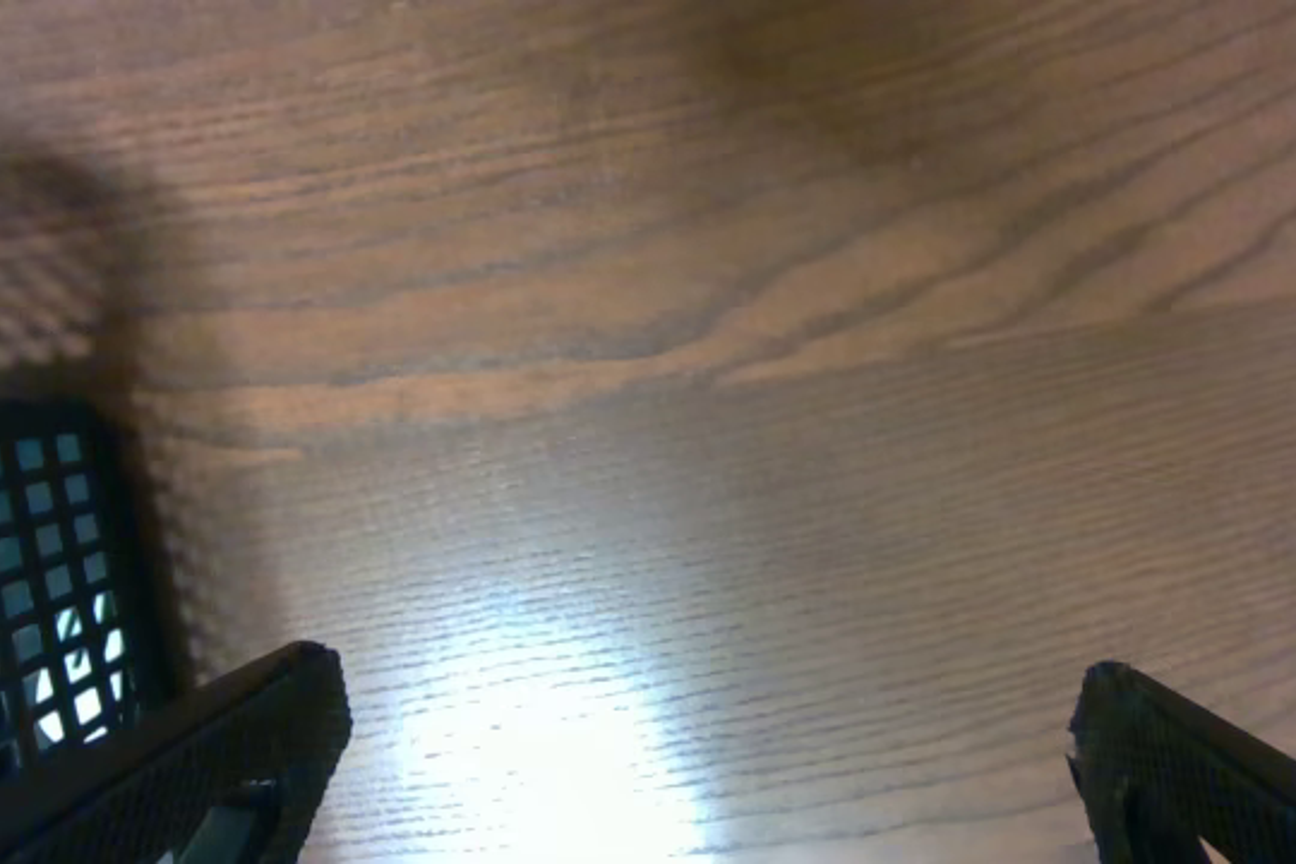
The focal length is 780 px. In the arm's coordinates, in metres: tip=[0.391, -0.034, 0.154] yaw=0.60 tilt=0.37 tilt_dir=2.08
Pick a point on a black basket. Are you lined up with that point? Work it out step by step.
Black basket: pixel (56, 673)
Spot straight below the gripper: (687, 507)
Gap right in the image ~ -0.177 m
Gap up in the image ~ -0.043 m
Image right, in the arm's axes = (cos(yaw), sin(yaw)) = (cos(0.60), sin(0.60)) = (0.825, 0.565)
Image up, in the arm's axes = (-sin(yaw), cos(yaw)) = (-0.565, 0.825)
Move = gap right * image right + gap up * image up = -0.177 * (0.825, 0.565) + (-0.043) * (-0.565, 0.825) = (-0.122, -0.135) m
Target = tip + move = (0.391, -0.034) + (-0.122, -0.135) = (0.269, -0.169) m
Distance to move = sqrt((-0.122)**2 + (-0.135)**2) = 0.182 m
Lined up (within 0.02 m)? 0.182 >= 0.02, so no
